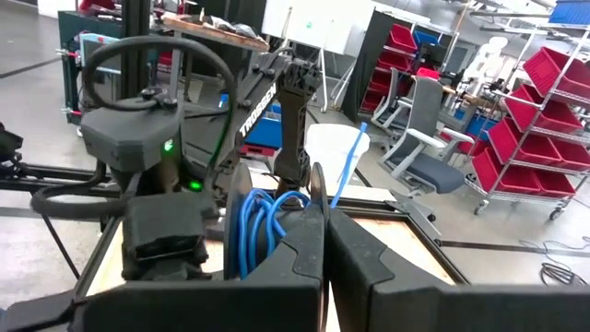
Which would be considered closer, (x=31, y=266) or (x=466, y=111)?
(x=31, y=266)

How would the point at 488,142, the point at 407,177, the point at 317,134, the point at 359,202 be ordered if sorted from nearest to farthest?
the point at 359,202, the point at 317,134, the point at 407,177, the point at 488,142

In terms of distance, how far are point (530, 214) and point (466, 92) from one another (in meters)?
1.538

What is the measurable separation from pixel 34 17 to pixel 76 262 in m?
6.079

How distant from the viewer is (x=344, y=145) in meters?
1.897

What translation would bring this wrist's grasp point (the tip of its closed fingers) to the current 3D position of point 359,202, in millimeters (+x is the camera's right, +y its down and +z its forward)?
(173, 84, 765)

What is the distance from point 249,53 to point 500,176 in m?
2.627

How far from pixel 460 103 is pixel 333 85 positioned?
2.380 m

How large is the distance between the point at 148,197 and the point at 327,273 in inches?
7.78

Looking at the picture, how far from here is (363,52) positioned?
4.536 meters

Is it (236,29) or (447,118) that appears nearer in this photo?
(236,29)

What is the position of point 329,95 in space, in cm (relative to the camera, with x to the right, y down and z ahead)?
(57.7, -125.5, 519.8)

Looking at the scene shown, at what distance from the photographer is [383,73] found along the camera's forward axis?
4484mm

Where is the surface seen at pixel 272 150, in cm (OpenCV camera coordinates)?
(-18.4, -12.8, 229.1)

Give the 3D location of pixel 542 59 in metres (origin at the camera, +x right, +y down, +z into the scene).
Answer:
(2.181, -0.958, 2.618)

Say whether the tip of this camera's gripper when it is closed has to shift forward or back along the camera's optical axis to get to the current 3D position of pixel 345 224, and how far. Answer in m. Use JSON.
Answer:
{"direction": "back", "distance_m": 0.023}

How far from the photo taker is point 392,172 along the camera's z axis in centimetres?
212.2

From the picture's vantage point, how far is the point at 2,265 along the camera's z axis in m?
1.251

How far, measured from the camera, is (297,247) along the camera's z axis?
71 millimetres

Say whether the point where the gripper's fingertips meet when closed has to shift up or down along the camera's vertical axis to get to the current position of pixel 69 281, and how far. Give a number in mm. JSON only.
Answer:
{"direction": "down", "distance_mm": 467}

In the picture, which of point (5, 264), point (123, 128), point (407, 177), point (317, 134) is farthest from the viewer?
point (407, 177)

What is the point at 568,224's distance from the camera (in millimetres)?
3297

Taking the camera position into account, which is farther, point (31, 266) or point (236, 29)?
point (236, 29)

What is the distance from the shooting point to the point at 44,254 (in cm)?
134.0

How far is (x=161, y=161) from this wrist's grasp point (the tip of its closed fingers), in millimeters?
190

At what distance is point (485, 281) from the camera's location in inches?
80.07
